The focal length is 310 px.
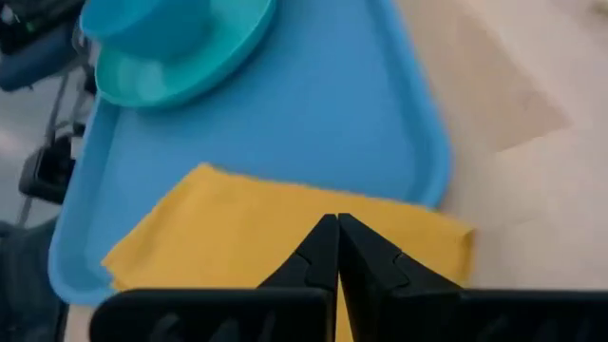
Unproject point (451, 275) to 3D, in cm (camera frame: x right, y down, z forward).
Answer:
(8.2, 5.8, 17.2)

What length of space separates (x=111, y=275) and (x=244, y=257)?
0.429 ft

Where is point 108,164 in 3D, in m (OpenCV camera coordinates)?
(-0.224, -0.009, 0.347)

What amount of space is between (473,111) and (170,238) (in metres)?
0.258

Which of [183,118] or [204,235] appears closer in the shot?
[204,235]

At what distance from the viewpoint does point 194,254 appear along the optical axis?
0.782 feet

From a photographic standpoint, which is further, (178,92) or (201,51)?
(201,51)

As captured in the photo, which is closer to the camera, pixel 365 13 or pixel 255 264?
pixel 255 264

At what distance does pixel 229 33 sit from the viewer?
0.365 metres

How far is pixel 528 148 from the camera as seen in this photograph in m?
0.198

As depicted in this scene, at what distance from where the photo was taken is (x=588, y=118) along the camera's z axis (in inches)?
7.57

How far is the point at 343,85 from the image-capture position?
0.280 m

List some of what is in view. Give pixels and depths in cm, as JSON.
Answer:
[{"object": "teal bowl", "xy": [156, 28], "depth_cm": 29.2}]

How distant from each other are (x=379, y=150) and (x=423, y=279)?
18.3cm

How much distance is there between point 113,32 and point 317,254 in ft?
1.060

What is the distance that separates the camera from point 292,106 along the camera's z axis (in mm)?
291

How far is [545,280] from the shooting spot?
0.164 m

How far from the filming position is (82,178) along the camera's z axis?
318 millimetres
